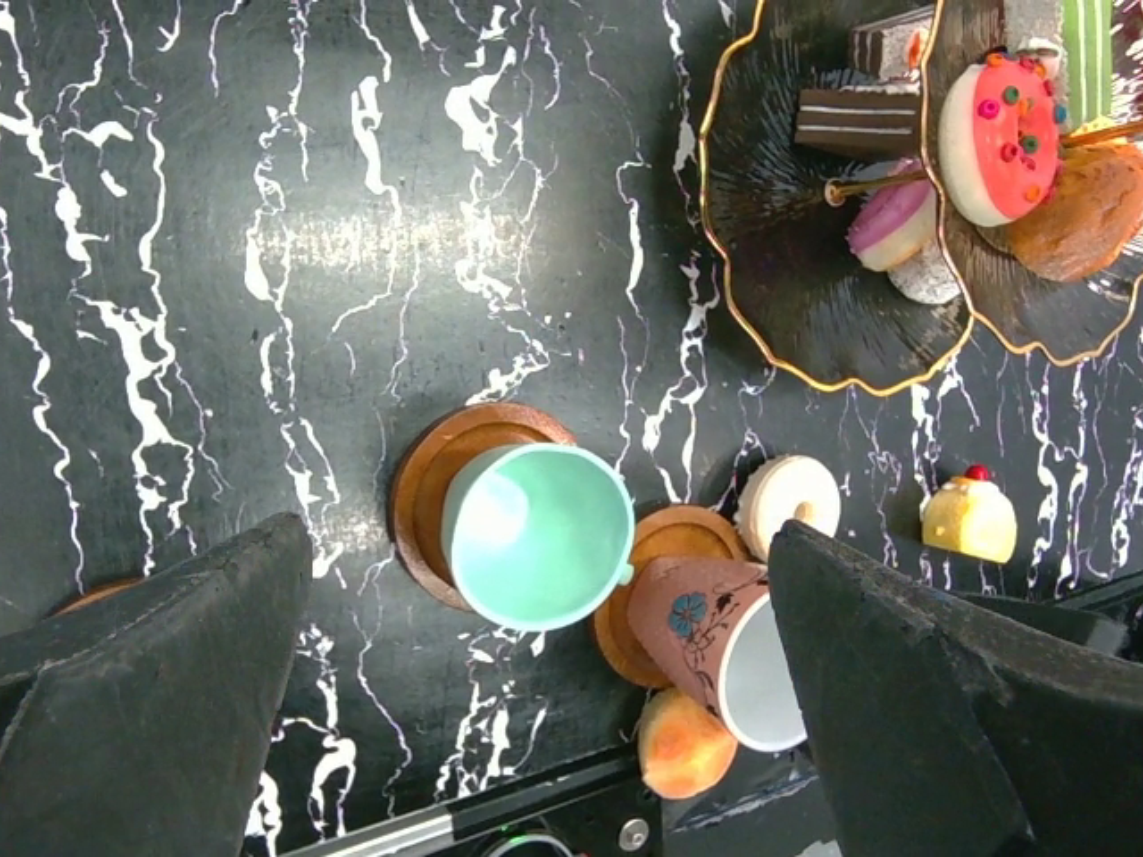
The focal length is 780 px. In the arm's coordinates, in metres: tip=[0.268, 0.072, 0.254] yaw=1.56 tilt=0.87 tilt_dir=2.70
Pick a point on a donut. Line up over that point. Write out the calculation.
Donut: pixel (1001, 115)
Spot straight below the gripper: (314, 420)
Error right in the image ≈ 0.250 m
Error up in the image ≈ 0.132 m
Image right, in the arm's axes = (cos(yaw), sin(yaw)) = (cos(1.56), sin(1.56)) = (0.011, 1.000)
Image up, in the arm's axes = (-sin(yaw), cos(yaw)) = (-1.000, 0.011)
Move = error right · image right + error up · image up = 0.250 · (0.011, 1.000) + 0.132 · (-1.000, 0.011) = (-0.129, 0.251) m
Target = tip + move = (0.268, 0.072) + (-0.129, 0.251) = (0.139, 0.323) m
Length of the move = √((-0.129)² + 0.251²) = 0.282 m
Lined up to begin with (within 0.02 m)? 0.282 ≥ 0.02, so no
